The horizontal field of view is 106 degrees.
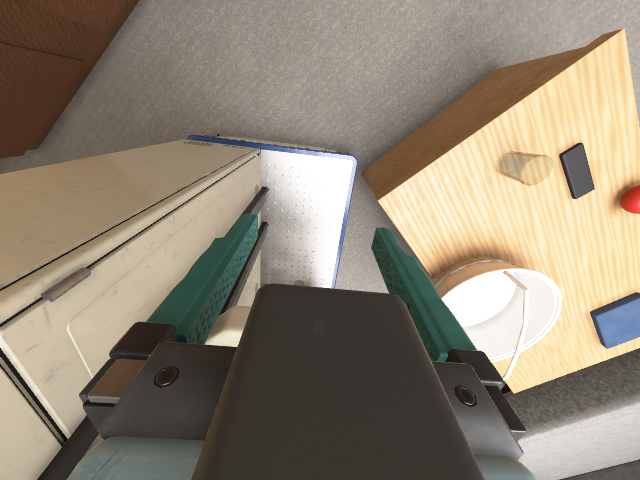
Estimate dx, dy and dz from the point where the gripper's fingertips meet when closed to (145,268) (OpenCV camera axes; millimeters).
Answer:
(-194, 38, 102)

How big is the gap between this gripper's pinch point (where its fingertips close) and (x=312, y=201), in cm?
76.3

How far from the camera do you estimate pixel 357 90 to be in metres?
0.887

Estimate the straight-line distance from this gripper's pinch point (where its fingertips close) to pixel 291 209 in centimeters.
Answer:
78.0

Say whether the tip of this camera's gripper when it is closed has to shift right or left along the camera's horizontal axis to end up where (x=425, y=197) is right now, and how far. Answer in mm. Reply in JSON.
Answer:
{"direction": "right", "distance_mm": 294}

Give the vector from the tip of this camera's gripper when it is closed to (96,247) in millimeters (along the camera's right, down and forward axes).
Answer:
(-194, 12, 43)

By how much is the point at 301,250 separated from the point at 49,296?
2.808ft

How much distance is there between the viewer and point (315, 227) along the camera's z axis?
968 mm

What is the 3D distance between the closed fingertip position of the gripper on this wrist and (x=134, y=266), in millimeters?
214

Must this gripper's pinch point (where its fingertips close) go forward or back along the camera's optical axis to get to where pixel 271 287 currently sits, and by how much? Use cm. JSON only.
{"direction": "back", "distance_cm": 12.0}

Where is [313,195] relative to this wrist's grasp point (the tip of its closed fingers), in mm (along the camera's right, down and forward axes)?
(-22, -162, 738)

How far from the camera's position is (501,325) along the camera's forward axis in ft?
2.747

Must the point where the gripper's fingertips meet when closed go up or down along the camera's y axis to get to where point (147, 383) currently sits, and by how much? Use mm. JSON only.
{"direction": "down", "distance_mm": 36}

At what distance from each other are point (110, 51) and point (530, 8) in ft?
4.638

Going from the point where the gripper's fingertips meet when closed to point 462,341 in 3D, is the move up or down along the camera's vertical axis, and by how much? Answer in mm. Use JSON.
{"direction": "down", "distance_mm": 41}

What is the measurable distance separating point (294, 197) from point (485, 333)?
0.844m

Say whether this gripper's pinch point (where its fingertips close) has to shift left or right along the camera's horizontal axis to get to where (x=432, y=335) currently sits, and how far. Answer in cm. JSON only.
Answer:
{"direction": "right", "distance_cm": 4.2}

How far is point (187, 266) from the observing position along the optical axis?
36.8 cm

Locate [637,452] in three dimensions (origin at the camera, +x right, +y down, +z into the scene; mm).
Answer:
(1809, 1211, 1371)

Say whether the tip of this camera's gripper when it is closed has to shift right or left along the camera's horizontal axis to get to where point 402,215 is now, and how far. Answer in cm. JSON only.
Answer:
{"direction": "right", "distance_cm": 23.9}
